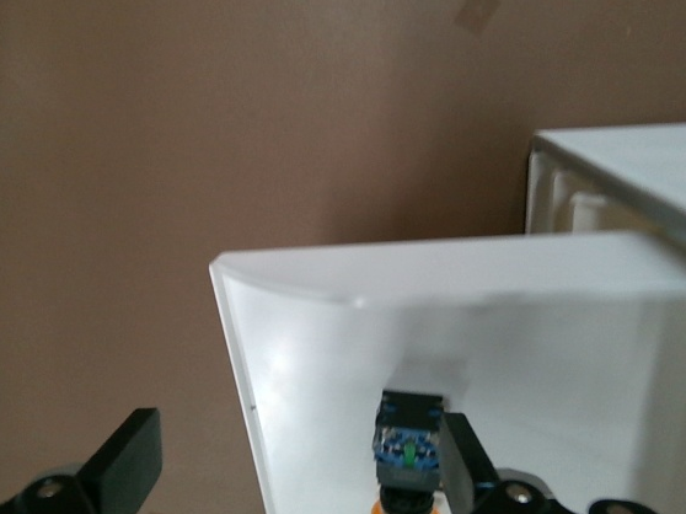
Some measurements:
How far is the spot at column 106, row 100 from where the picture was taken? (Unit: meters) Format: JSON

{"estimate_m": 0.425}

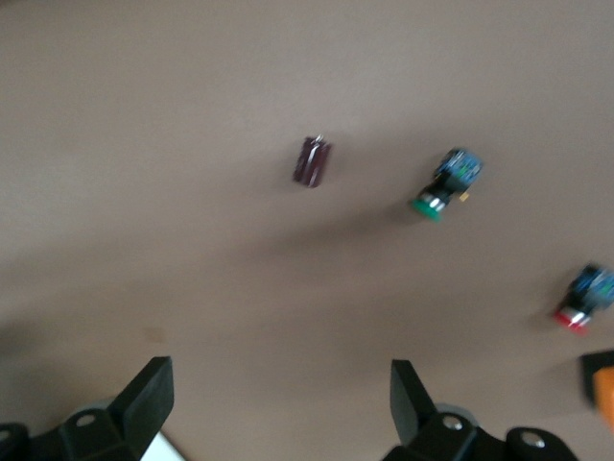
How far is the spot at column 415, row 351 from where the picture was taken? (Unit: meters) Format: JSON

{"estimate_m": 0.485}

